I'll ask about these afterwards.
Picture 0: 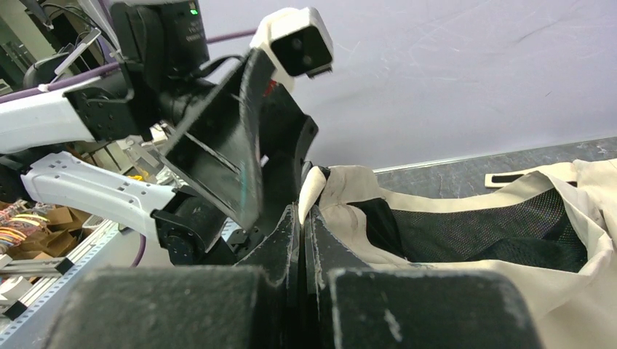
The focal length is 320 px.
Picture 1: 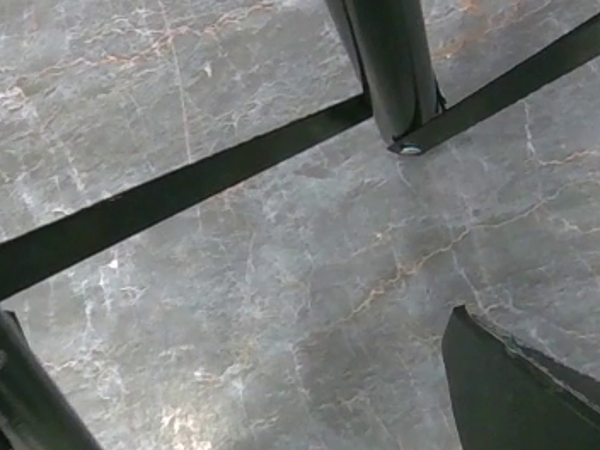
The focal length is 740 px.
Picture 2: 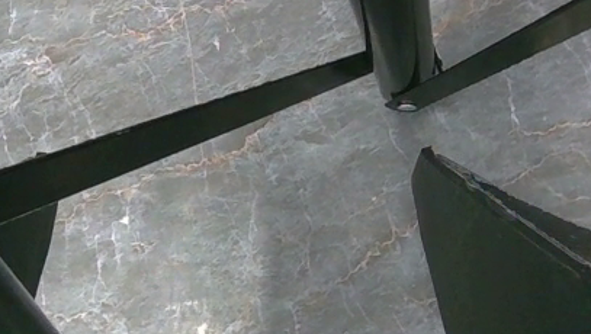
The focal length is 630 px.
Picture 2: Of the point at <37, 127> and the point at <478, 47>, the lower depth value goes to the point at <478, 47>.
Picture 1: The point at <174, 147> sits 25.6 cm from the camera.
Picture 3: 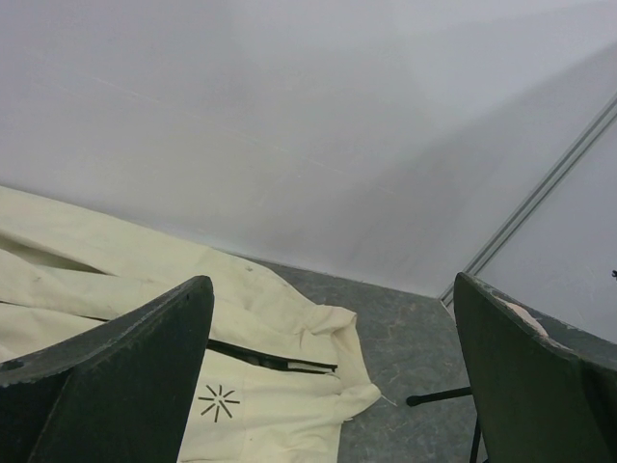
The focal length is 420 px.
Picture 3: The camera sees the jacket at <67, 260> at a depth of 60.3 cm.
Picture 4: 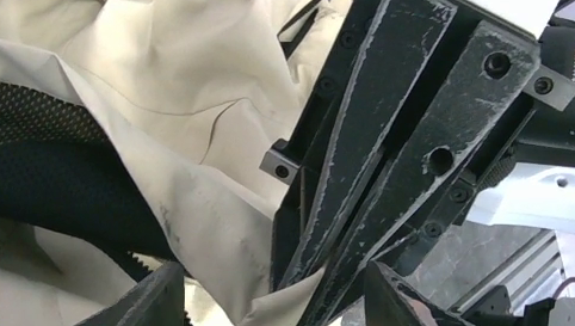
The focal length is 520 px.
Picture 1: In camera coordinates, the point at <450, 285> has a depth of 22.6 cm.
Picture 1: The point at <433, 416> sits 21.9 cm from the camera.
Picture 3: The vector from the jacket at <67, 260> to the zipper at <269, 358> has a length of 32.2 cm.
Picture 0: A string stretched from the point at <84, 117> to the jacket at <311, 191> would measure 28.7 cm.
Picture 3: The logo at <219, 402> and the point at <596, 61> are 95.5 cm apart.
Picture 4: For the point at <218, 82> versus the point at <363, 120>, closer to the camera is the point at <363, 120>.
